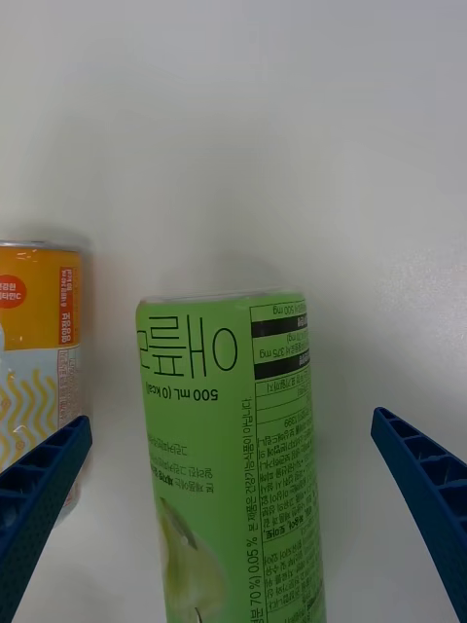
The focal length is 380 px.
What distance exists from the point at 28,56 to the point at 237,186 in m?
0.136

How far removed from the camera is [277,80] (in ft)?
0.543

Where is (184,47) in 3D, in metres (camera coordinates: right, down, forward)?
(-0.022, -0.123, 0.175)

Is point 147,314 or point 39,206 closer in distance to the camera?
point 147,314

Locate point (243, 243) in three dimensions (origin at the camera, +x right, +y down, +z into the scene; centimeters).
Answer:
(0.5, -3.1, 17.6)

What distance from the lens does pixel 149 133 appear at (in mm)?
183

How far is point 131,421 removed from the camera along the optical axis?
0.199m

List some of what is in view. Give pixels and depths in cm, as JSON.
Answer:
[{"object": "green-label bottle", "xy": [233, 458], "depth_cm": 11.9}]

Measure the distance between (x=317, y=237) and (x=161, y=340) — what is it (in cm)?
8.6

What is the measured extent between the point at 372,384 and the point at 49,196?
18.7cm

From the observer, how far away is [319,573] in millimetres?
140

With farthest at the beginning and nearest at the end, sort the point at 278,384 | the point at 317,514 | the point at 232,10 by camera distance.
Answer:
the point at 232,10, the point at 317,514, the point at 278,384

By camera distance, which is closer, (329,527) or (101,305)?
(329,527)

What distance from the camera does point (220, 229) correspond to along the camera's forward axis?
178 mm

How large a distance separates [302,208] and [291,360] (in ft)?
0.247

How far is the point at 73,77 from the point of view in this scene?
0.192 meters

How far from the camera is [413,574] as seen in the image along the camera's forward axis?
0.167 metres

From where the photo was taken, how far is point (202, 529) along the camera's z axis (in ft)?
0.400
